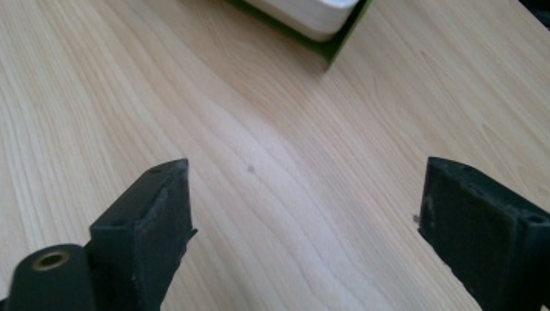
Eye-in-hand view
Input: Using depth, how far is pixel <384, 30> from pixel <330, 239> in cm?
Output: 18.5
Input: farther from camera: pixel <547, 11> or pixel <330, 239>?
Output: pixel <547, 11>
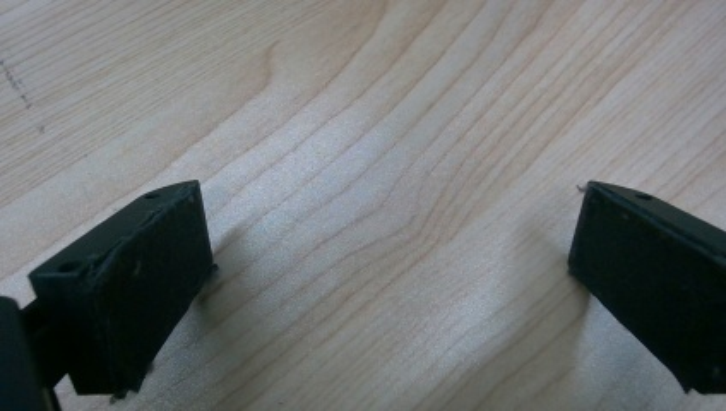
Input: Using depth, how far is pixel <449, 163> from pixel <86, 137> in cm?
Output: 10.8
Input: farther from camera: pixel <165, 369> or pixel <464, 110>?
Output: pixel <464, 110>
